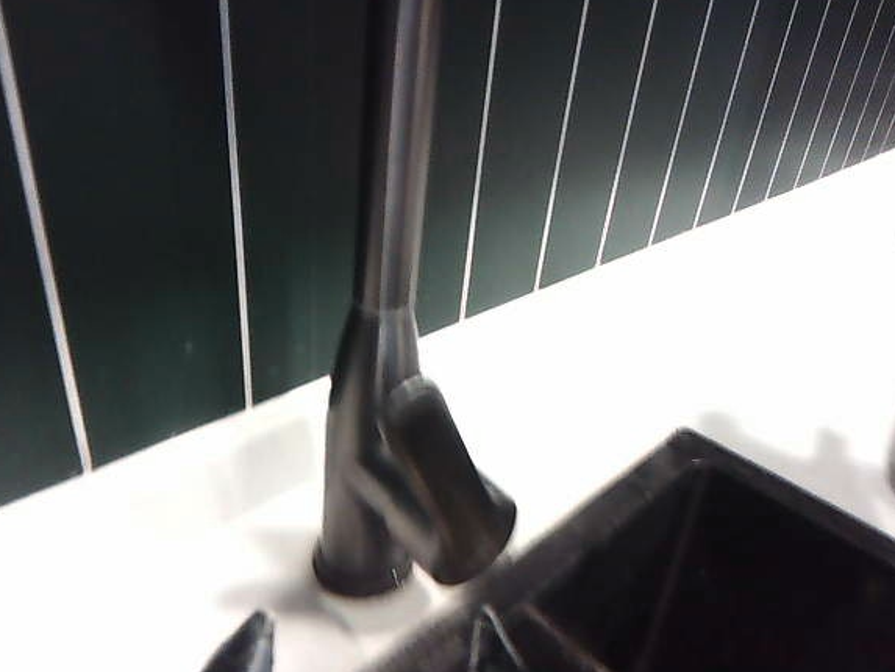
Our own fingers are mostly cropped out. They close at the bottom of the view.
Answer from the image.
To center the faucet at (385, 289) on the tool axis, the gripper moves 0.5 inches to the left and 1.1 inches down.
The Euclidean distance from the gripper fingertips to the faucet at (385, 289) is 7.0 inches.
